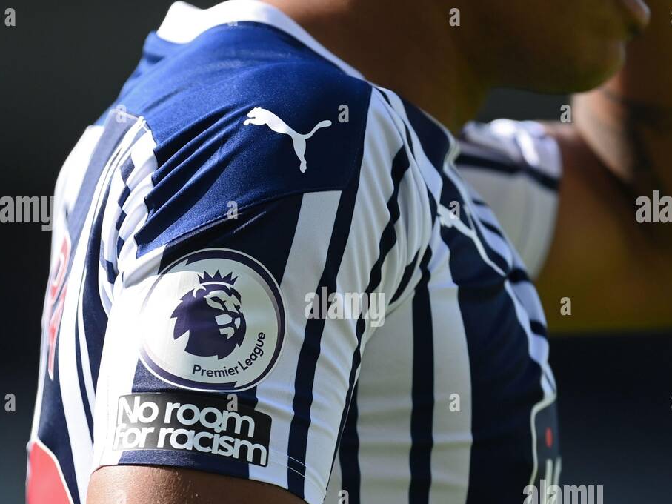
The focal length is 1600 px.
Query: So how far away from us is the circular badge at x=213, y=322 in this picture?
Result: 83.1 centimetres.
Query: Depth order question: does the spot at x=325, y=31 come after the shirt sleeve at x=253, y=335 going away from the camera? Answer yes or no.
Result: Yes.
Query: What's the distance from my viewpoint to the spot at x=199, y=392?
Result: 83.1 centimetres.
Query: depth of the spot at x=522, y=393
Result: 102.5 centimetres.
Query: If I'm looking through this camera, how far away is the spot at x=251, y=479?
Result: 82.8 centimetres.
